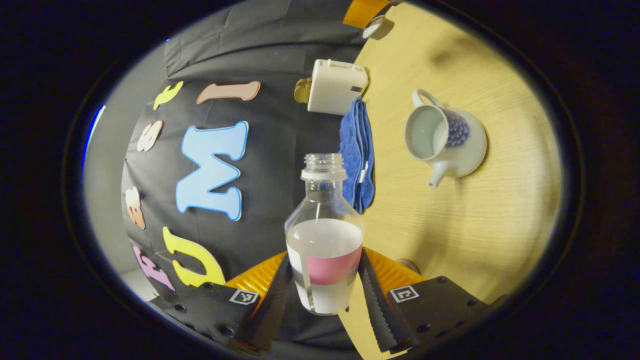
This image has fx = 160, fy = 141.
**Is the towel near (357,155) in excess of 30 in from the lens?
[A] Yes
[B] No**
B

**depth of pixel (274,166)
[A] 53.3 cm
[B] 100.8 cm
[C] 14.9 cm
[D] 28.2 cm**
A

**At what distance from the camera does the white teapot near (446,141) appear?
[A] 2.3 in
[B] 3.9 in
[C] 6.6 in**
B

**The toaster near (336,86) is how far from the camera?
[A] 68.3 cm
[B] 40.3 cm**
B

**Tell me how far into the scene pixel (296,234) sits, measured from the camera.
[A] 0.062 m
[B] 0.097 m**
B

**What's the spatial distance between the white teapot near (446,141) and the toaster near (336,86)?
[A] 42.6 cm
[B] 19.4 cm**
A

